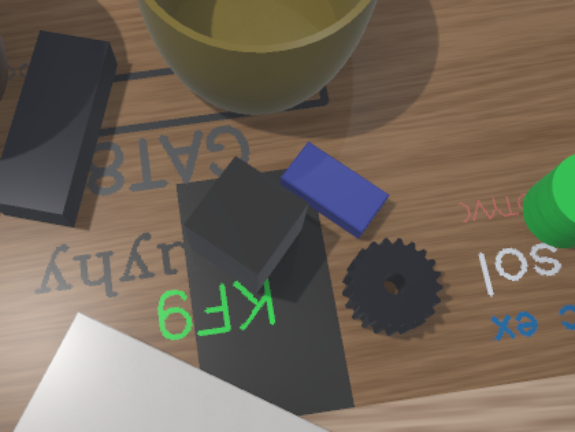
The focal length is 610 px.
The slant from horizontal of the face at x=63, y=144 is 0 degrees.
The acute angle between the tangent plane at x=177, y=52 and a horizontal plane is 87 degrees.
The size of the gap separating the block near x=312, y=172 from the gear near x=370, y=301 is 0.006 m.
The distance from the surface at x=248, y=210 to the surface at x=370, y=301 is 0.061 m.
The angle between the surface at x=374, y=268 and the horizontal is 0 degrees.
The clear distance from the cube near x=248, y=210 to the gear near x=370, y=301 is 0.026 m.
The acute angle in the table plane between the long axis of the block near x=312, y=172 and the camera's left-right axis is 35 degrees.
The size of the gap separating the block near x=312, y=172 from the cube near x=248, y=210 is 0.011 m.
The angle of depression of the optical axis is 71 degrees.
